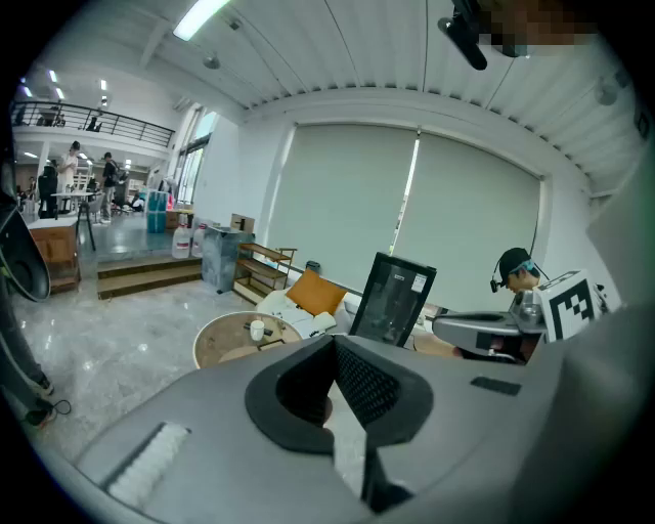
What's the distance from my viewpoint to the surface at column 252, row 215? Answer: about 207 cm
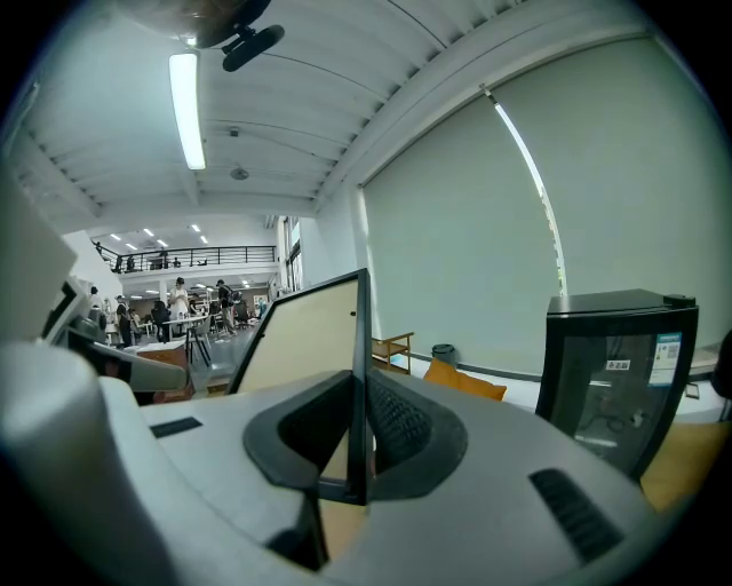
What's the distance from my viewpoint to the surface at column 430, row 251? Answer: about 141 cm
